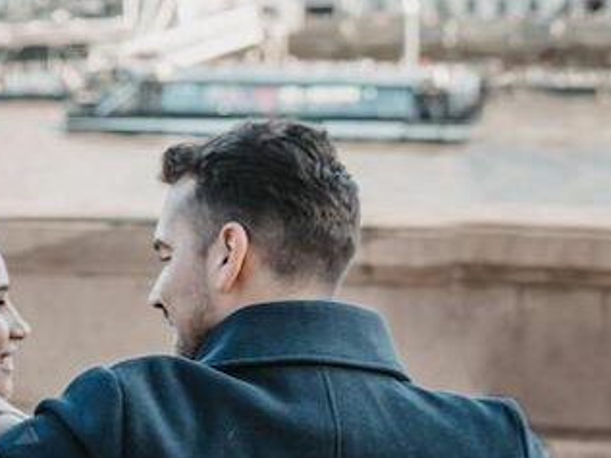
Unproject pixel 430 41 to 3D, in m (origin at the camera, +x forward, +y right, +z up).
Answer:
(58.59, 3.12, 4.69)

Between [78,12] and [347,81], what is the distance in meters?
16.3

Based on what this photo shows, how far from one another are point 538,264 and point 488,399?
2.22 m

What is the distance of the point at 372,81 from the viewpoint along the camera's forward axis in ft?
96.6

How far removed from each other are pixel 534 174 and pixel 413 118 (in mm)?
6445

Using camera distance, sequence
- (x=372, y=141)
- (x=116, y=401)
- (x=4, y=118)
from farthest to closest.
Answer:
(x=4, y=118) → (x=372, y=141) → (x=116, y=401)

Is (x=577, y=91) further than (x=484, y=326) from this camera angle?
Yes

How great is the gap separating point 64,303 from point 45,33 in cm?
3869

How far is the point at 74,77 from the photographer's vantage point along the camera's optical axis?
37.1 m

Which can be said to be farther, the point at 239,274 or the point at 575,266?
the point at 575,266

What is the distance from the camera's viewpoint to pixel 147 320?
3852mm

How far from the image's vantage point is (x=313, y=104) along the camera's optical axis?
1094 inches

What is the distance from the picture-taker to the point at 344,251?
1.54m

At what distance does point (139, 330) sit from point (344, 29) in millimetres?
53485

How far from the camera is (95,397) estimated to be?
4.56 ft

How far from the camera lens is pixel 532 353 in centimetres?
377

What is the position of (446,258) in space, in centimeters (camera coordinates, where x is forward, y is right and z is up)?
(377, 22, -5)

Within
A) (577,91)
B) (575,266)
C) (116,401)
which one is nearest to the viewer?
(116,401)

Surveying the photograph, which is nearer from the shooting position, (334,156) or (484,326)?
(334,156)

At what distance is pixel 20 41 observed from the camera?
1652 inches

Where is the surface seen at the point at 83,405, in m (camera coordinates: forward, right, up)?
(1.39, -0.13, -0.11)

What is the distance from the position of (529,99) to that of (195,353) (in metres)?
44.5

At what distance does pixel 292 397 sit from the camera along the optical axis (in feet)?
4.77
